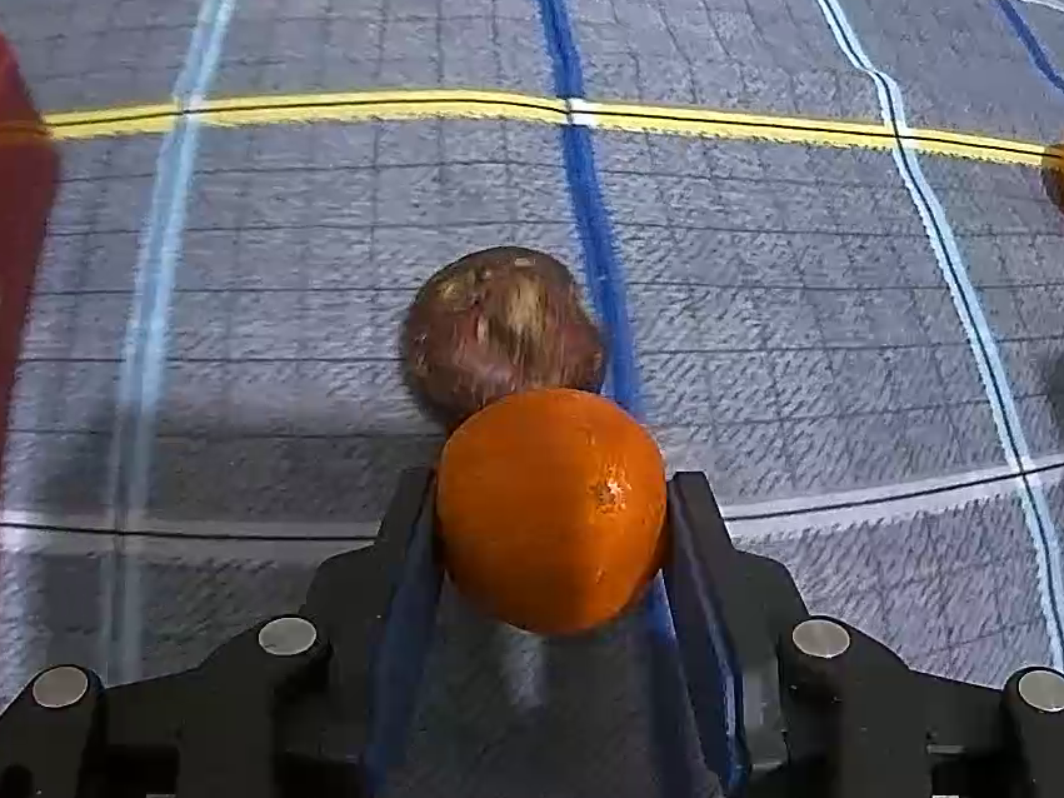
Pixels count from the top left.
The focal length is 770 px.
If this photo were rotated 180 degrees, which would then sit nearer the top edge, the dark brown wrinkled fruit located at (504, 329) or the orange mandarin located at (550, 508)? the orange mandarin
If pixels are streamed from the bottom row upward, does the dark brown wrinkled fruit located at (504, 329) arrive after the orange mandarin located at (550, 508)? yes
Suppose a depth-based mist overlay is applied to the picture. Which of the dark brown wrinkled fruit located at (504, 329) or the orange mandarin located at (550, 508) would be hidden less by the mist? the orange mandarin
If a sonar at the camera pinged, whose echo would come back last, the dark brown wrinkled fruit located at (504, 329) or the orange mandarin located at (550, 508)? the dark brown wrinkled fruit
